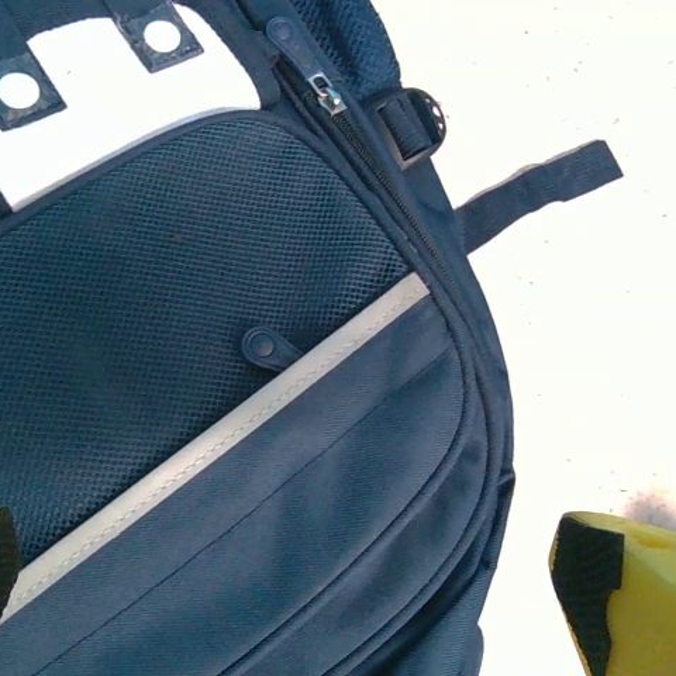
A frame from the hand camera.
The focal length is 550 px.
fingertip-to-backpack at 173,366 lateral offset: 3.6 centimeters to the left
the backpack at 173,366 along-axis offset from the fingertips: 9.1 centimeters
